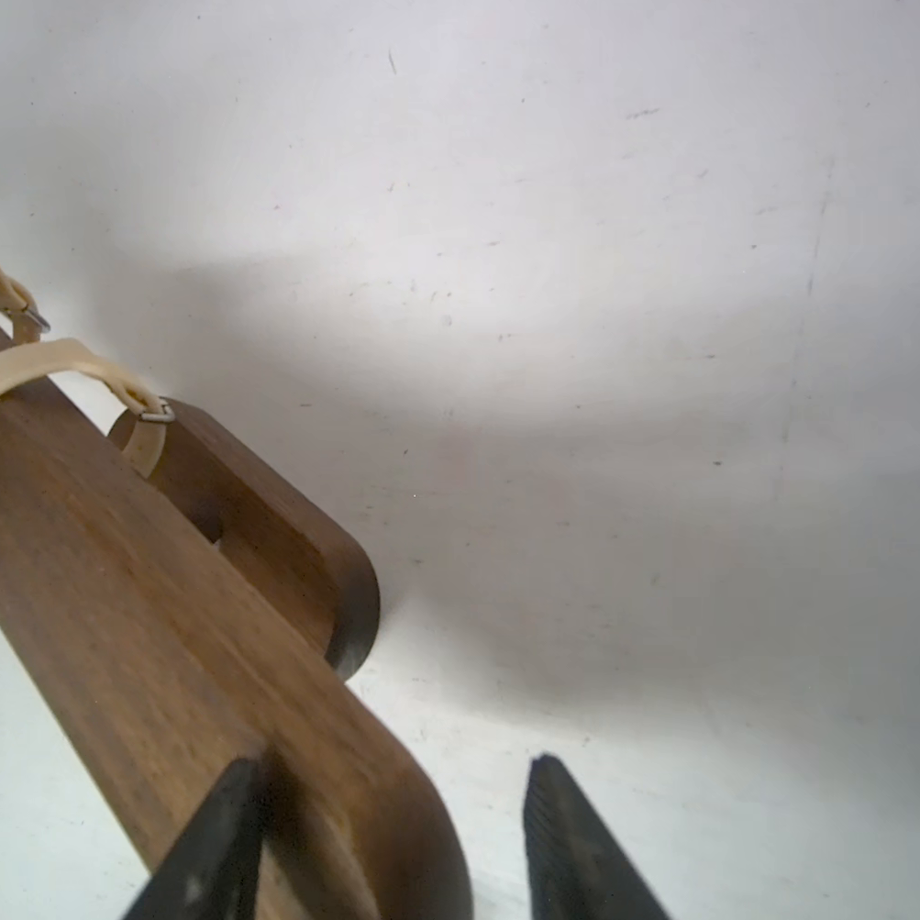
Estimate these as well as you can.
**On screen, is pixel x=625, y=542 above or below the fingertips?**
above

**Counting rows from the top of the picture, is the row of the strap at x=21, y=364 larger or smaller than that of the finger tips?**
smaller

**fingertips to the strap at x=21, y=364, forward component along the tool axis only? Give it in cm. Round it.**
7 centimetres

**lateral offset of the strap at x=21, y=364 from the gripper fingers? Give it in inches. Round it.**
left by 3 inches

